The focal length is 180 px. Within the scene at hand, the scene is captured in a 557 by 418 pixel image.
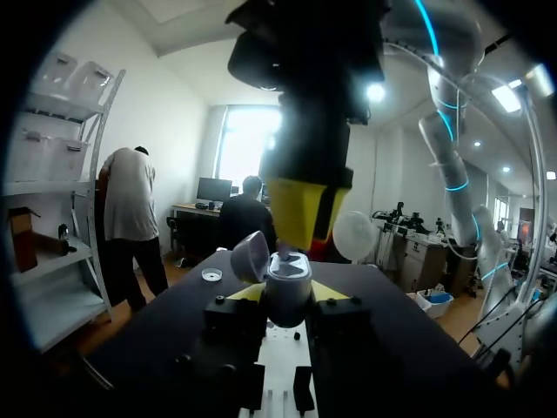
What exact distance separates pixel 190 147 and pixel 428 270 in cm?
349.8

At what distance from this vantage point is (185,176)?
2.483 meters

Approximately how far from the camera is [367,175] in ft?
9.206

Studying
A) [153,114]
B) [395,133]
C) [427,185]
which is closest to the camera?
[153,114]

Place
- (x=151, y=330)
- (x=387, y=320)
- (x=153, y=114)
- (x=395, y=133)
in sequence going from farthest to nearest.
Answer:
(x=395, y=133), (x=153, y=114), (x=387, y=320), (x=151, y=330)

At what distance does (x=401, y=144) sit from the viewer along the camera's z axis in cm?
234.5

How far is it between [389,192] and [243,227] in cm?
242.1

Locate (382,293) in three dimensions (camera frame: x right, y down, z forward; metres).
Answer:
(0.289, 0.244, 0.461)

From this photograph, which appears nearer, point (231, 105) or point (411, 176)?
point (411, 176)

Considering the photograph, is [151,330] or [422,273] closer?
[151,330]

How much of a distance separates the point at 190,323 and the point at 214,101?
3297 mm

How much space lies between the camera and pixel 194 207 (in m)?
2.213

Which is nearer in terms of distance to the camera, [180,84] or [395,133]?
[180,84]

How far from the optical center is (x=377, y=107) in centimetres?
221.6

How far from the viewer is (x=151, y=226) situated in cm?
88.5

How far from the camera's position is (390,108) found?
2.122 meters

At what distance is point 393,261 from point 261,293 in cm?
236.1

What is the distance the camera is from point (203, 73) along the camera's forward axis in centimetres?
174.0

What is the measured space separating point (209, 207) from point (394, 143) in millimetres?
3027

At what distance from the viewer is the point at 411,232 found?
1.706 m

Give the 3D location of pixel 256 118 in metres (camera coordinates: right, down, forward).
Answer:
(-0.521, -1.612, 2.811)

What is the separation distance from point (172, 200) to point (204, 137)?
51.28 inches

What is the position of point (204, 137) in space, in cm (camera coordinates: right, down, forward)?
(-145.5, -135.3, 283.1)
